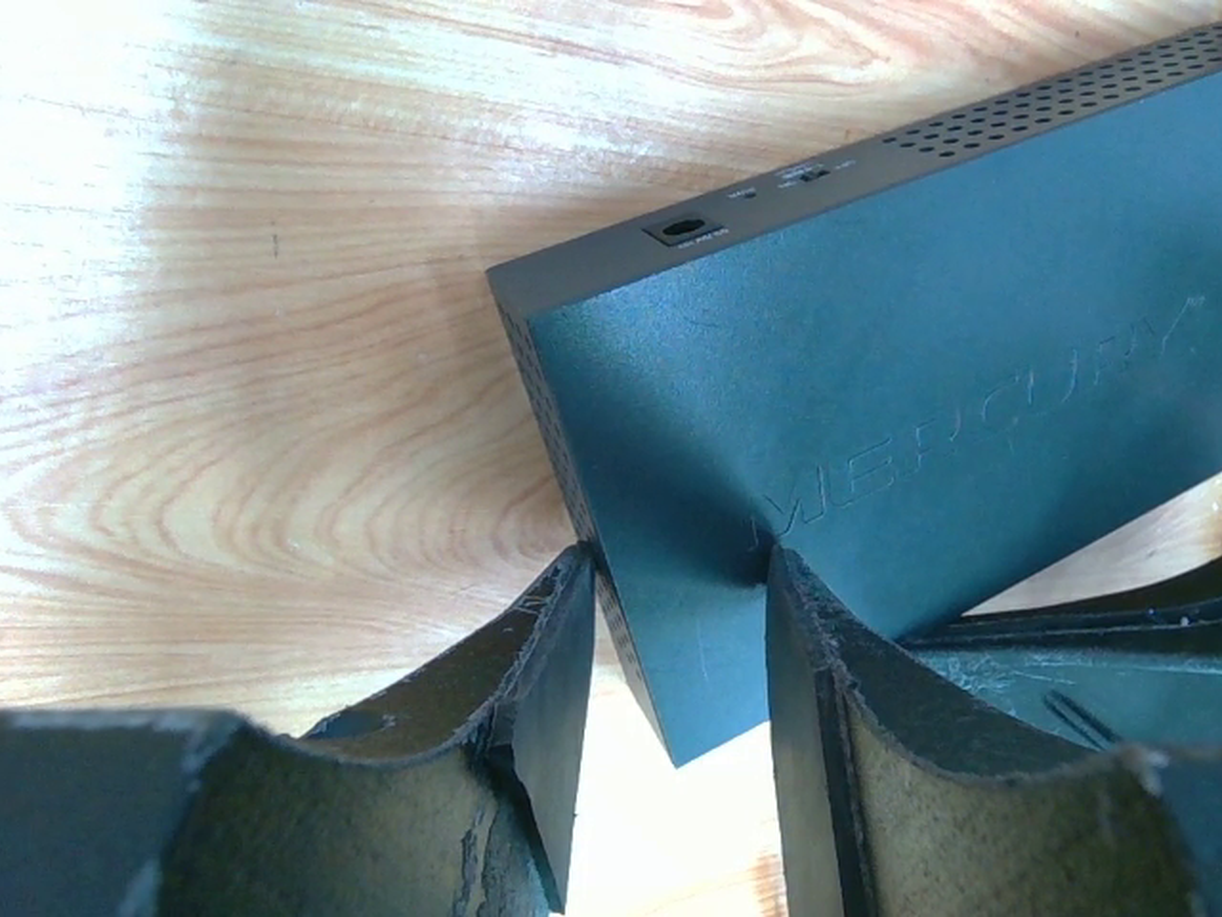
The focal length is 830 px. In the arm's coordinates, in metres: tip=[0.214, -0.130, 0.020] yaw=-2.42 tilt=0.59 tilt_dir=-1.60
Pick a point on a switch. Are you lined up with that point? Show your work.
Switch: pixel (932, 383)
Spot straight below the gripper: (679, 562)
Offset right in the image ≈ 0.043 m
Offset up in the image ≈ 0.031 m
Image right, in the arm's axes = (cos(yaw), sin(yaw)) = (cos(-2.42), sin(-2.42)) = (-0.751, -0.661)
Image up, in the arm's axes = (-sin(yaw), cos(yaw)) = (0.661, -0.751)
Move = offset right × image right + offset up × image up = 0.043 × (-0.751, -0.661) + 0.031 × (0.661, -0.751) = (-0.012, -0.052) m
Target = tip + move = (0.214, -0.130) + (-0.012, -0.052) = (0.202, -0.182) m
Distance to move = √((-0.012)² + (-0.052)²) = 0.053 m
Lined up (within 0.02 m)? 0.053 ≥ 0.02, so no
